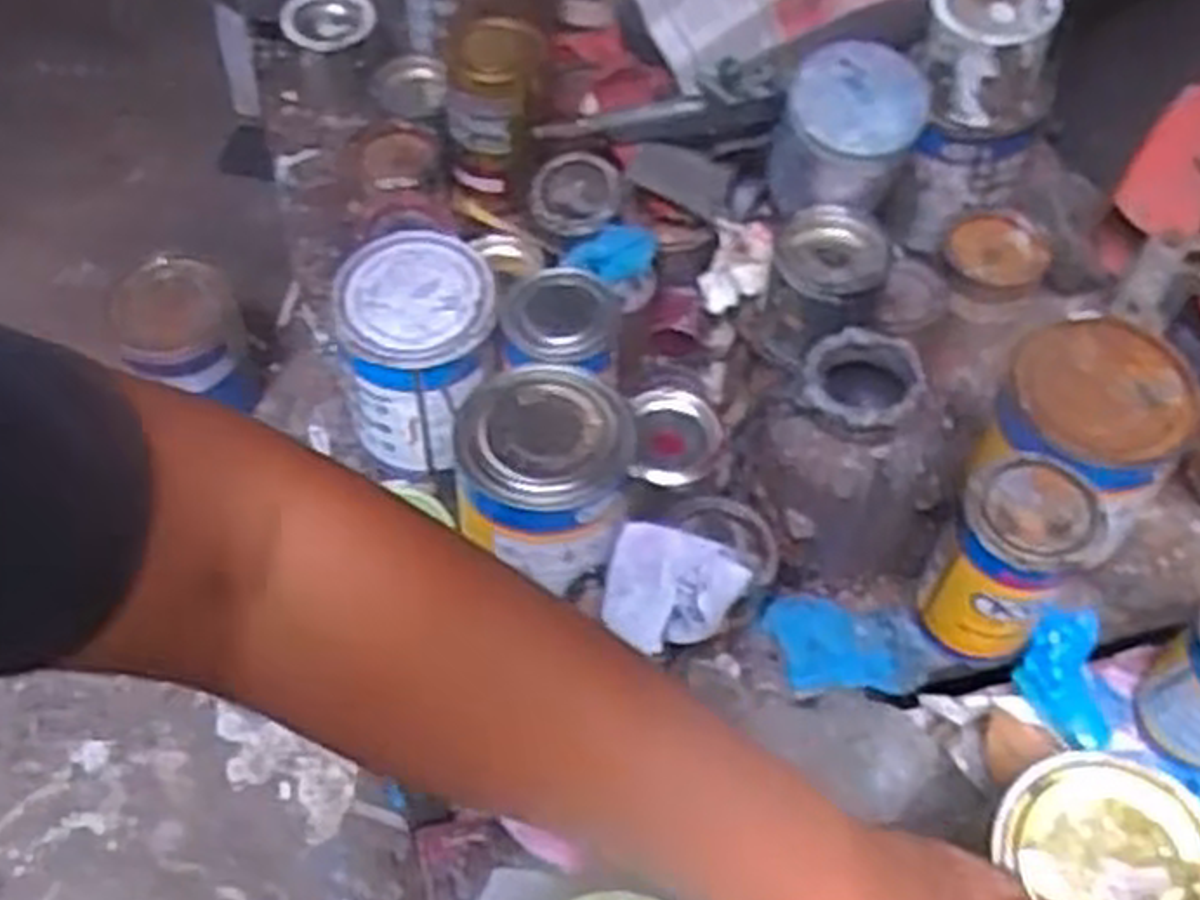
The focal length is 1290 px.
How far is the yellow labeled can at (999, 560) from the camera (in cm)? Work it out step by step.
Endpoints: (1066, 468), (934, 645)
Actual span ≈ 12.7 cm
Span in pixels = √((1066 - 934)² + (645 - 468)²) = 221 px
Distance from the camera = focal length × actual span / span in pixels = 1290 × 12.7 / 221 = 74.1 cm
